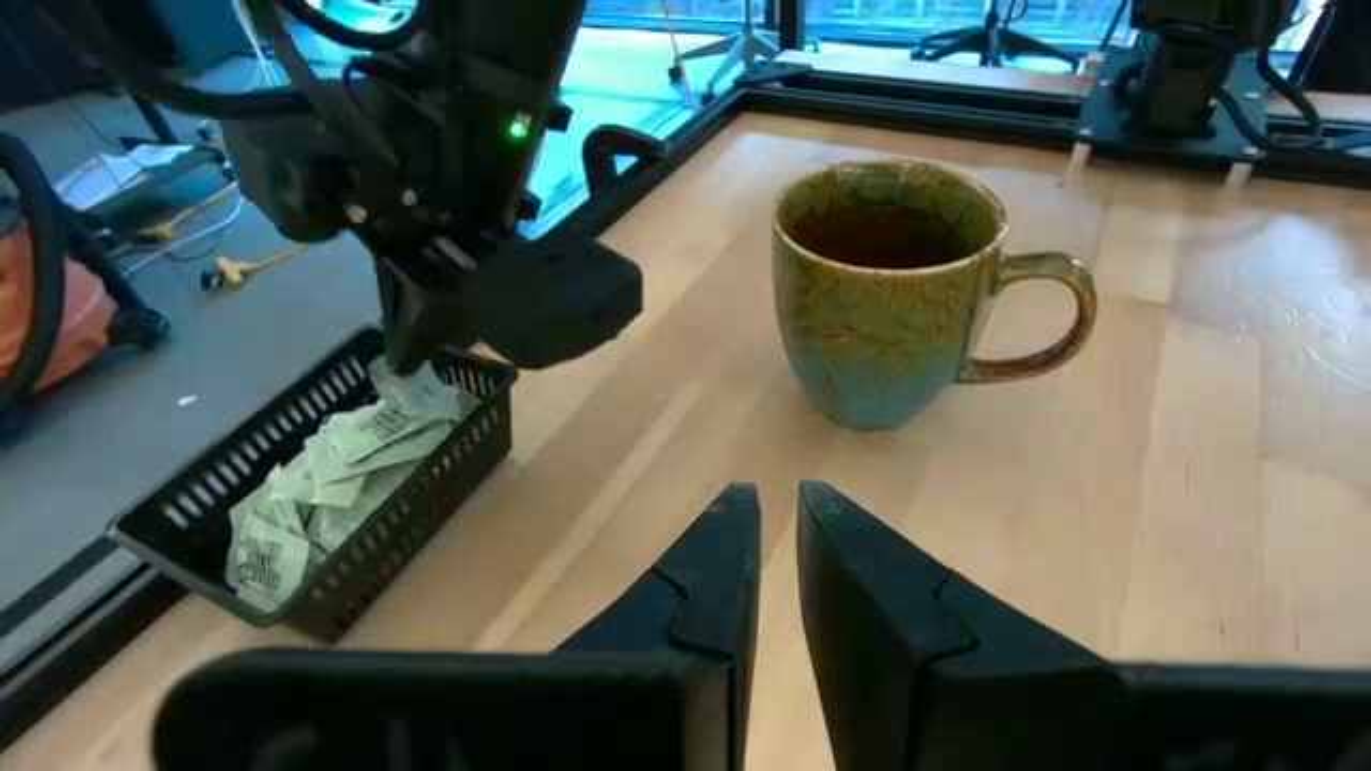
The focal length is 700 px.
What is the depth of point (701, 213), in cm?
55.0
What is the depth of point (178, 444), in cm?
168.9
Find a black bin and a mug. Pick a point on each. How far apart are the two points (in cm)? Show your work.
Black bin: pixel (174, 527), depth ~ 31.4 cm
Mug: pixel (883, 322), depth ~ 29.2 cm
Offset in the image plane ~ 33.1 cm
Depth offset = 31.4 - 29.2 = 2.2 cm
Total distance = sqrt(offset in the image plane**2 + depth offset**2) = sqrt(33.1**2 + 2.2**2) = 33.2 cm
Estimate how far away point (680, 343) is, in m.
0.432
